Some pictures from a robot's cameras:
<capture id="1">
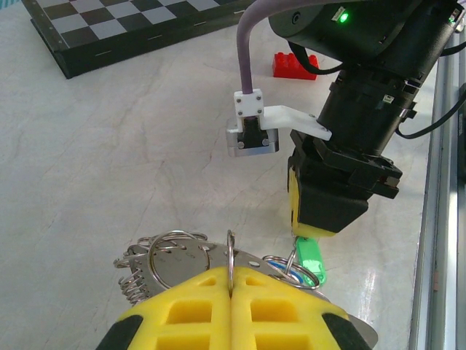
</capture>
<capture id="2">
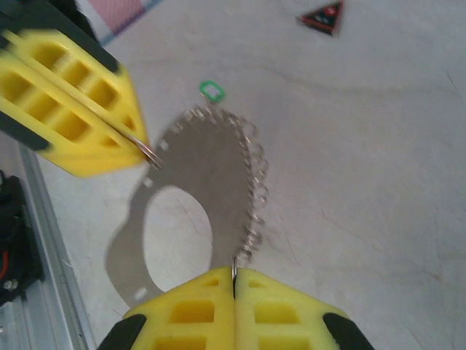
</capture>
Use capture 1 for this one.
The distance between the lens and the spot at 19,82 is 384 mm.
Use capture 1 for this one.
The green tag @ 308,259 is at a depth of 262 mm.
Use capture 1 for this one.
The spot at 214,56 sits 444 mm from the camera.
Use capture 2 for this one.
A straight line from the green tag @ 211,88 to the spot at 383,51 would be 217 mm long.
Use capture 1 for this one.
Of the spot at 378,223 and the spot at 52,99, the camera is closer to the spot at 378,223.
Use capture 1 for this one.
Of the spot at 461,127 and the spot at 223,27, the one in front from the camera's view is the spot at 461,127.
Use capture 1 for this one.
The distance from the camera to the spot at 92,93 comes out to 380 mm.
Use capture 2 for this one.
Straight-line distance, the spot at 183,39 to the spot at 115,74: 405 mm.
